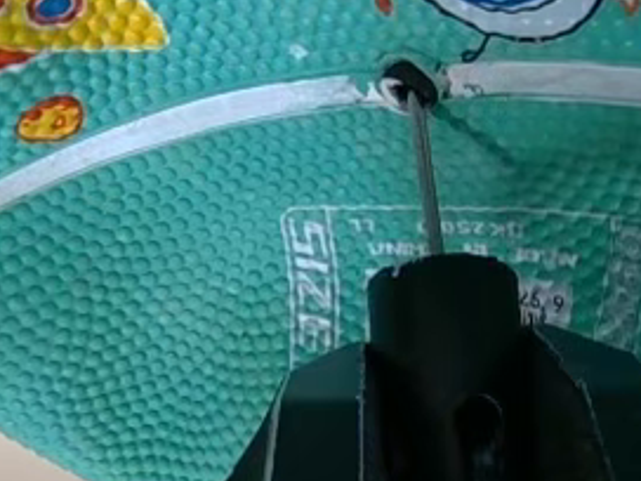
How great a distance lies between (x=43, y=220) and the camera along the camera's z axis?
0.122 meters

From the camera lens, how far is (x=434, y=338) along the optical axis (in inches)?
3.58

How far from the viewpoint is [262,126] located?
0.116m

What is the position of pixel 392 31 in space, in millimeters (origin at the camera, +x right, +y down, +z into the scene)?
(8, -23, 104)

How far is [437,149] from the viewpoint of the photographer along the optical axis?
0.365ft

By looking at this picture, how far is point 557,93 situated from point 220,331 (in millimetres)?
57

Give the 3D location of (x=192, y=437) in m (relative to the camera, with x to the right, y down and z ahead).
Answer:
(-0.019, 0.029, 0.134)

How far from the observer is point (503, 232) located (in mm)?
113

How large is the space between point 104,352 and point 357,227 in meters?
0.040

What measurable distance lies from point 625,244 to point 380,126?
3.2 centimetres

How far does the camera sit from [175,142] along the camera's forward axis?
0.118 metres

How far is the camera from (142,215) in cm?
12.4

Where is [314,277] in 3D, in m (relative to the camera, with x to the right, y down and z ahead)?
(-0.001, 0.005, 0.126)

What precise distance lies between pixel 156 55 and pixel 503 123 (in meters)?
0.041

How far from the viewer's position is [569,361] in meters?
0.085

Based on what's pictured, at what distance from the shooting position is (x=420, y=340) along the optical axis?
3.60 inches

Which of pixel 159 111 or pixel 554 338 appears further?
pixel 159 111

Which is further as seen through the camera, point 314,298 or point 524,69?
point 314,298

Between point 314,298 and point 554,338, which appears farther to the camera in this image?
point 314,298

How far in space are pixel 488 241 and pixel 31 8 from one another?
59mm

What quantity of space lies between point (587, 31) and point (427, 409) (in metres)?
0.042
